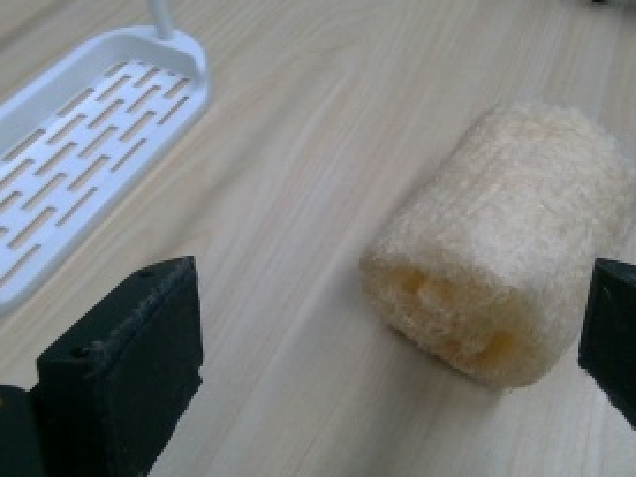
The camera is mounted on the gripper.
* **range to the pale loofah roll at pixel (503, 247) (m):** 0.12
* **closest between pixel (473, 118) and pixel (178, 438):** pixel (178, 438)
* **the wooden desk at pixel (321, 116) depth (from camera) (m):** 0.24
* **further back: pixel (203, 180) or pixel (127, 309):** pixel (203, 180)
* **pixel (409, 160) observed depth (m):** 0.22
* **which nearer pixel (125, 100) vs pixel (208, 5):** pixel (125, 100)
